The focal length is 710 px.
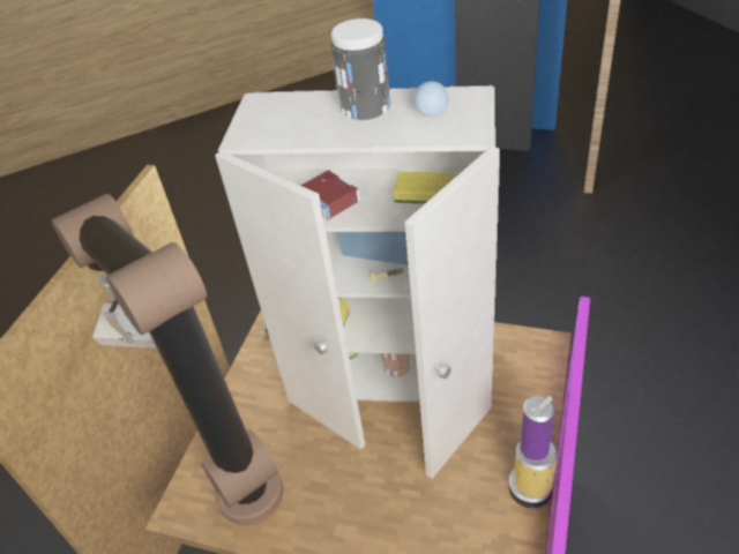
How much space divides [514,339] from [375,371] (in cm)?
34.0

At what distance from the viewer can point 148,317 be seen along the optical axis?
1.05 metres

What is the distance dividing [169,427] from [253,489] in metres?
0.64

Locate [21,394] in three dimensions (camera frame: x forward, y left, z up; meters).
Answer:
(1.384, 0.677, -0.228)

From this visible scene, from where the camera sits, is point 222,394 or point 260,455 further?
point 260,455

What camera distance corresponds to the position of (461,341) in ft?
4.22

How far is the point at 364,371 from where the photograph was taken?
1.67m

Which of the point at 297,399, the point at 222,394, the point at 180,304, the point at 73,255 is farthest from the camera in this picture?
the point at 297,399

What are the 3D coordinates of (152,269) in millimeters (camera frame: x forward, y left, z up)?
(1059, 322, 11)

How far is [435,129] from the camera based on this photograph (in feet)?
3.79

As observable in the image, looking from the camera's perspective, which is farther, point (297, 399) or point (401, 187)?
point (297, 399)

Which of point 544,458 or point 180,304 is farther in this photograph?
point 544,458

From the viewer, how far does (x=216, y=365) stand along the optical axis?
3.978 ft

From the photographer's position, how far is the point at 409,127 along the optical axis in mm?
1167

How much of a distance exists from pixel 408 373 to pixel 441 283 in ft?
1.84

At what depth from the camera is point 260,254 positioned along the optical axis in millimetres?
1278

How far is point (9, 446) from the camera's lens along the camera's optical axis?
1.37 metres

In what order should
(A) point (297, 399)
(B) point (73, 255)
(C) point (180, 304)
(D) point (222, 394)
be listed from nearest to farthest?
(C) point (180, 304)
(D) point (222, 394)
(B) point (73, 255)
(A) point (297, 399)

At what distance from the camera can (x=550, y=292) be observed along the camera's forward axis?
8.755 feet

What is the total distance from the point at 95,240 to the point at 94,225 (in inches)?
2.12

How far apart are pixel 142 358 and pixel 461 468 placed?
0.83m

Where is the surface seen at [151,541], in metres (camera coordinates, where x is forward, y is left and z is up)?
(1.927, 0.589, -0.717)

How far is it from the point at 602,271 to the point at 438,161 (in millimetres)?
1576
